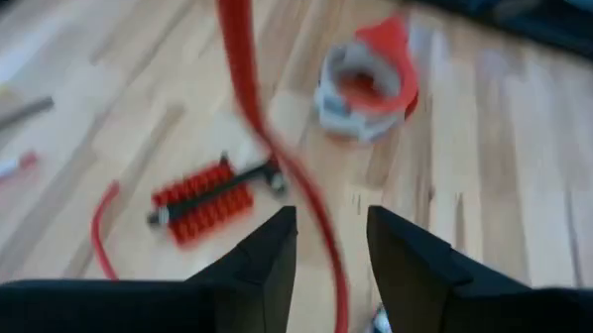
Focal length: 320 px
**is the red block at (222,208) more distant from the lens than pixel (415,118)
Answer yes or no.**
No.

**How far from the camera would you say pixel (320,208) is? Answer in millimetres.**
~270 millimetres.

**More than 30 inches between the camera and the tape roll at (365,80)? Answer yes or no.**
No.

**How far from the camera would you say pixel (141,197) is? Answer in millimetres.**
~247 millimetres.

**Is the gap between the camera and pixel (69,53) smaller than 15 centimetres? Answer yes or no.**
No.

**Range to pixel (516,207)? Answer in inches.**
~12.1 inches.

